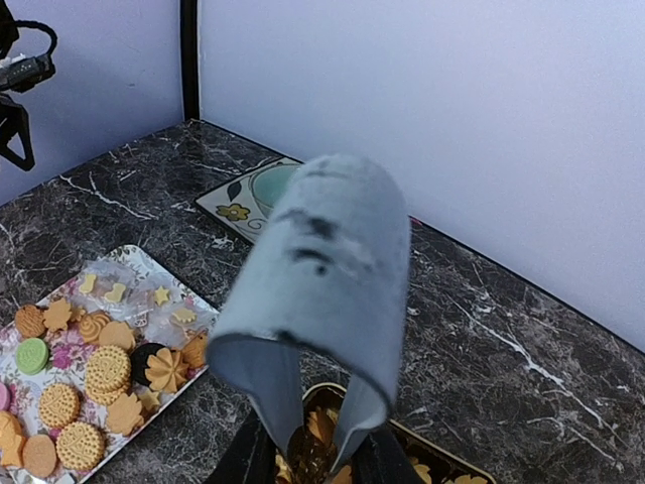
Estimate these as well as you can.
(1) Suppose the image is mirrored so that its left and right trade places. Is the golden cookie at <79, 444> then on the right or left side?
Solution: right
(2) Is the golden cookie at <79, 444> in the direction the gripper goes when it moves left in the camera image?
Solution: yes
